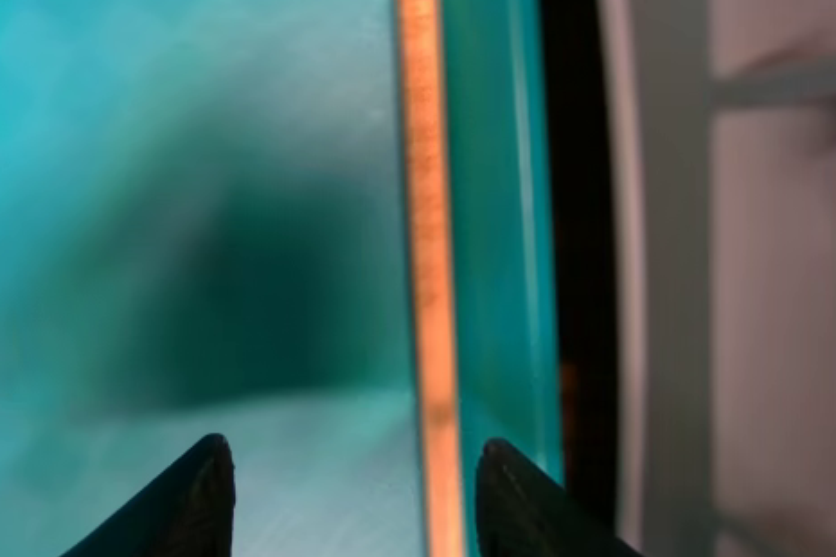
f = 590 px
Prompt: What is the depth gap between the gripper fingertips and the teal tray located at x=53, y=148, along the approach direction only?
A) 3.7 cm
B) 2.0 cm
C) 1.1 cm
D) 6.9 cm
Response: A

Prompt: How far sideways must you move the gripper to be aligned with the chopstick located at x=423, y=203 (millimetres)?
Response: Right by 14 mm

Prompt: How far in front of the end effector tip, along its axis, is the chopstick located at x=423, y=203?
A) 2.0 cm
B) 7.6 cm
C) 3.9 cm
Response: C

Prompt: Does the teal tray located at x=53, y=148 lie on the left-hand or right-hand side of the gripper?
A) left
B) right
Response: A

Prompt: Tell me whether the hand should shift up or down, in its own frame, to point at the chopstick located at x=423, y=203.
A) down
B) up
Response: B

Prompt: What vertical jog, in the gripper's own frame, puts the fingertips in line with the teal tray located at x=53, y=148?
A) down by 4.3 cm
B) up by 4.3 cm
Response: B

